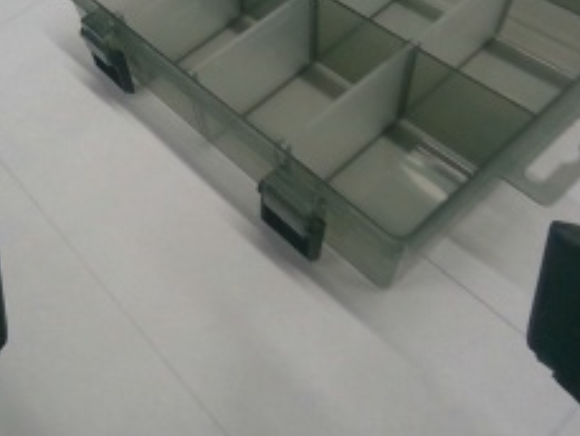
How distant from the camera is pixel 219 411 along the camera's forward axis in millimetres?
179

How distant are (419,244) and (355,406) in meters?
0.056

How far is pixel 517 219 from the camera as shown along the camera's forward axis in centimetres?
21.1

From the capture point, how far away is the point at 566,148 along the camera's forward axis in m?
0.226

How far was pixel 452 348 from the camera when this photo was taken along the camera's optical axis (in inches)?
7.42

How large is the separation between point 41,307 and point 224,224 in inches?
3.02

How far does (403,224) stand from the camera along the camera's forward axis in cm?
21.1

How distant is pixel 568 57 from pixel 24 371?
24.9cm

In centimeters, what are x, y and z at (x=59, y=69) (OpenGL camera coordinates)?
(-11.4, 7.4, -25.9)

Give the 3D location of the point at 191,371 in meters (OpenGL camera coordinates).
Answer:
(-0.034, -0.052, -0.186)

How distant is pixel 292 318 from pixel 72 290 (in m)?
0.084

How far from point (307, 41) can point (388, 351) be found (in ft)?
0.428

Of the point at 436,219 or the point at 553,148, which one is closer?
the point at 436,219

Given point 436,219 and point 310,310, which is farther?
point 310,310

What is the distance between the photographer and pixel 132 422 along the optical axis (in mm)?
177

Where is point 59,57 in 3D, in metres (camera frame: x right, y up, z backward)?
(-0.116, 0.082, -0.264)

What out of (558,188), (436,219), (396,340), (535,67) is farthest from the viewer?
(535,67)

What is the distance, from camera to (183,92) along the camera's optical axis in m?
0.207

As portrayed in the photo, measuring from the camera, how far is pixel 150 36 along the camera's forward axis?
0.765 feet

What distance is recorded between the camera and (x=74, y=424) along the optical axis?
0.177m

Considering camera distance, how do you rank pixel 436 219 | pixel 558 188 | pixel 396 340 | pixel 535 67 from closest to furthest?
1. pixel 436 219
2. pixel 396 340
3. pixel 558 188
4. pixel 535 67

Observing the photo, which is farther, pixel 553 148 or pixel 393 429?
pixel 553 148

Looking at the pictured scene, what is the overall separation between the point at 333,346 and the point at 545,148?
11.4 cm
